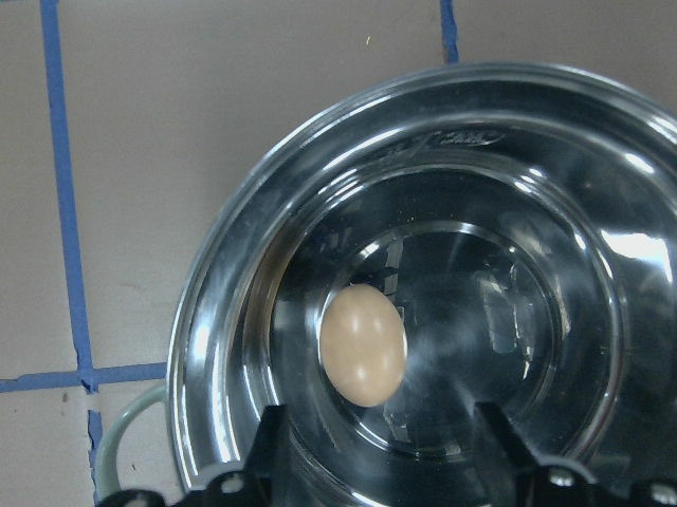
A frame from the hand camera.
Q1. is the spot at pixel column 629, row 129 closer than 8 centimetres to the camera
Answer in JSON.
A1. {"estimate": false}

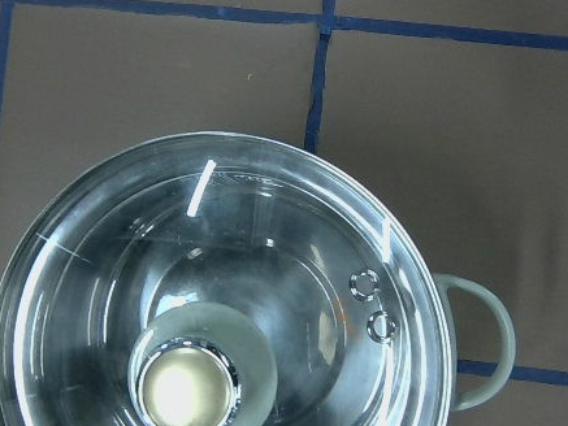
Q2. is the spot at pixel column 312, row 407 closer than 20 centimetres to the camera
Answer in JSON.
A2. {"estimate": false}

